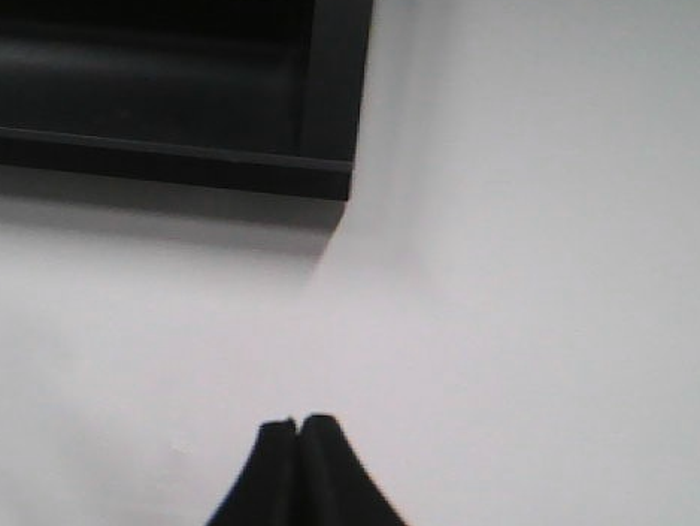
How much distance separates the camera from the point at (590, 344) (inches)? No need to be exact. Roughly 21 in.
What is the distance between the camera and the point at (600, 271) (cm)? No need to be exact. It's about 52 cm away.
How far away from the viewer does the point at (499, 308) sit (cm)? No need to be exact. Maybe 53 cm.
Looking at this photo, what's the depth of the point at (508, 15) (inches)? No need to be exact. About 19 in from the camera.
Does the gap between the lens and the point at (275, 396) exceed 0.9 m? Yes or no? no
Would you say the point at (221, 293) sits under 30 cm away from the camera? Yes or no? no
